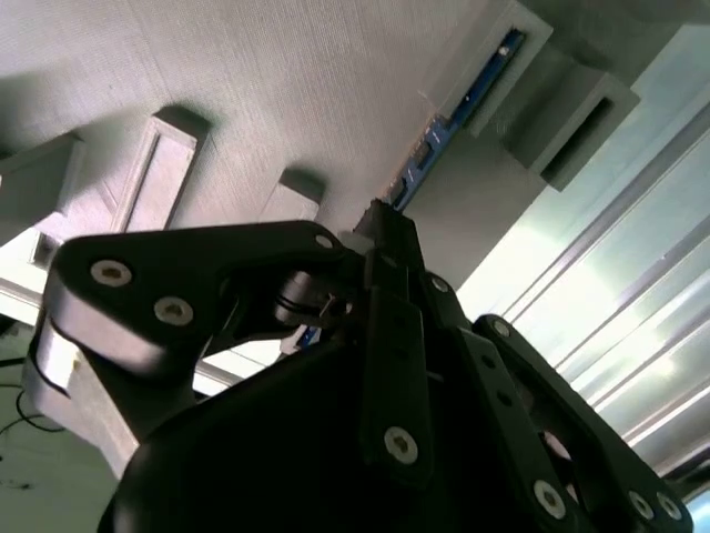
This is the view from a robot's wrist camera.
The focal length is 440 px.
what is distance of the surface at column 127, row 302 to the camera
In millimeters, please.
72
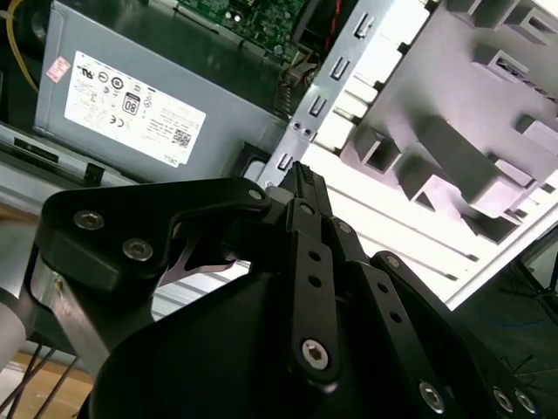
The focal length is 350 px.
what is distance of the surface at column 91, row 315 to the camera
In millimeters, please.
70
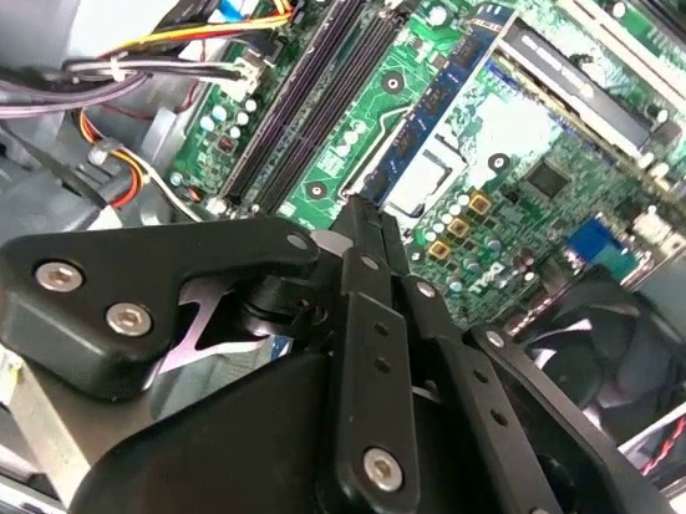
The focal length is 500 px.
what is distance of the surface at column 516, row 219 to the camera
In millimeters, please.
300
